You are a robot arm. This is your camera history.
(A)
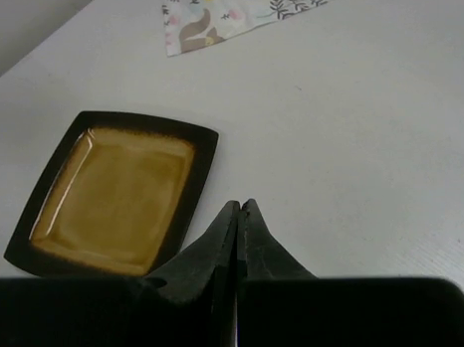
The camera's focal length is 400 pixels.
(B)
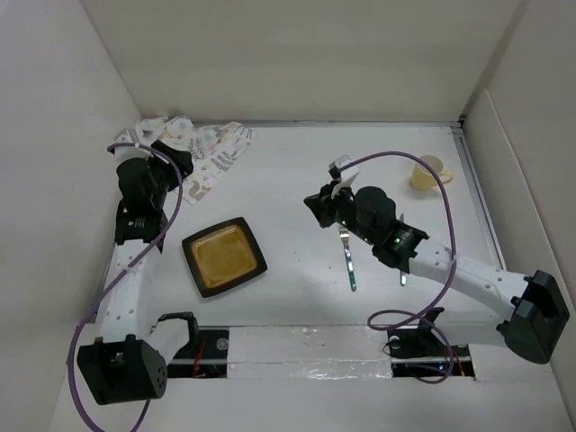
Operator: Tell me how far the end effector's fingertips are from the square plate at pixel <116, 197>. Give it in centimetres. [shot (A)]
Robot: Approximately 32cm.
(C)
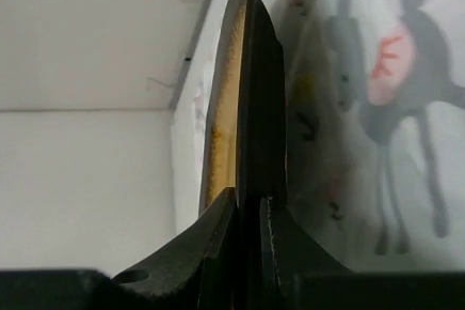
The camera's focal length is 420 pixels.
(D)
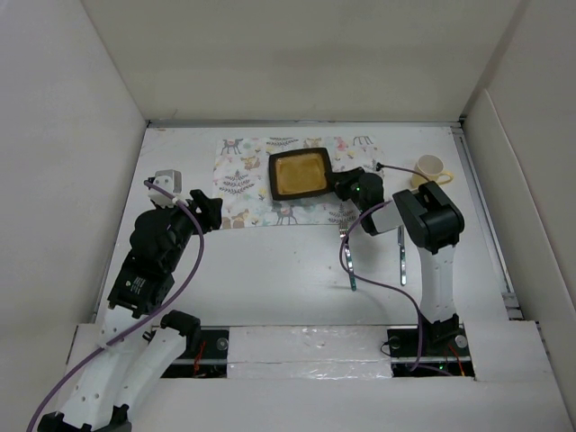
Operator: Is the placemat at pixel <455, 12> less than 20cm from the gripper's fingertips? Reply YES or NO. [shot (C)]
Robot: YES.
